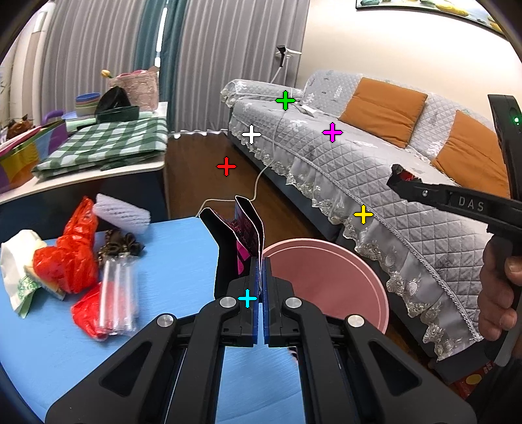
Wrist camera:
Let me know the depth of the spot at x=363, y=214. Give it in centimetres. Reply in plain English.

About 55.4 centimetres from the camera.

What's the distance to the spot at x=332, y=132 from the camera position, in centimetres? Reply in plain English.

Its depth is about 68.9 centimetres.

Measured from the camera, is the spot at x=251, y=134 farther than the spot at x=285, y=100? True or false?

False.

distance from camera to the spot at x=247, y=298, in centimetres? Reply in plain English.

Close to 8.0 centimetres.

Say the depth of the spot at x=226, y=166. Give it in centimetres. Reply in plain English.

Close to 128.1 centimetres.

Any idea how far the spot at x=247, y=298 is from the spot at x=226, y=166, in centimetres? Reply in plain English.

~126.6 centimetres

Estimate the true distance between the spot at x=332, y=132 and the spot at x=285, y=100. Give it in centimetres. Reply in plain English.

Around 113.2 centimetres, point to point.

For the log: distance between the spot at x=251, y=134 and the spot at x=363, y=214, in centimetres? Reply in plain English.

It comes to 89.5 centimetres.

